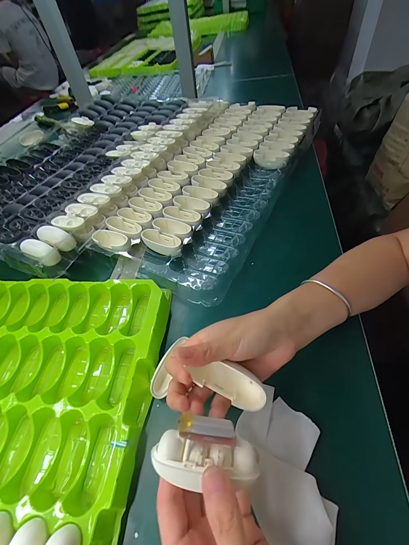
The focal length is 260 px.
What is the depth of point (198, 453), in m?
0.147
